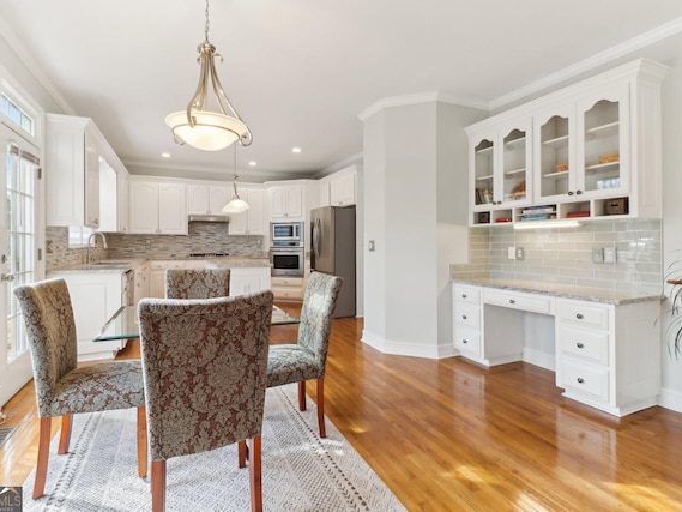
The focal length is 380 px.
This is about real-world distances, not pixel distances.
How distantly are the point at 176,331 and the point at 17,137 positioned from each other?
8.56 feet

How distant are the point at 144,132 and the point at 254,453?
15.1 feet

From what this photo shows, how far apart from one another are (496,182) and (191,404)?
3.24 m

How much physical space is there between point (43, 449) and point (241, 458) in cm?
87

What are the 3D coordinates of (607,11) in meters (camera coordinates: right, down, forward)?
(1.70, -1.56, 2.47)

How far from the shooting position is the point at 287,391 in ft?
9.64

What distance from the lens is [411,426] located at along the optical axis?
7.75 feet

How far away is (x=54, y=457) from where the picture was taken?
193cm

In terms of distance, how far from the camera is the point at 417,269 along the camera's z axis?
382cm

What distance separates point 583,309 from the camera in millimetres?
2648

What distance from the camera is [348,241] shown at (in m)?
5.74

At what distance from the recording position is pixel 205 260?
21.1 feet

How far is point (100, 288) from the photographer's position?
359 centimetres

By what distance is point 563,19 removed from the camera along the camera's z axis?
2.54 metres

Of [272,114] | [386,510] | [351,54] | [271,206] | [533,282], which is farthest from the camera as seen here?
[271,206]

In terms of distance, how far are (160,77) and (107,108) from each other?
1.17 m

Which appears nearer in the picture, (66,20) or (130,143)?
(66,20)

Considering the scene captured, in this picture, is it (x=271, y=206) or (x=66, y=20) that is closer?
(x=66, y=20)

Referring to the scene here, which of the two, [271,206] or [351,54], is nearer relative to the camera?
[351,54]

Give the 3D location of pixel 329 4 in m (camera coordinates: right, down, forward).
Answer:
(-0.08, -1.53, 2.30)

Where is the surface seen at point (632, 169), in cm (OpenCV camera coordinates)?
(196, -58, 260)

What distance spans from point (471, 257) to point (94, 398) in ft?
11.2

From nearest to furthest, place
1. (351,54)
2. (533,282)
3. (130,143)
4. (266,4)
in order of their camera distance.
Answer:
1. (266,4)
2. (351,54)
3. (533,282)
4. (130,143)
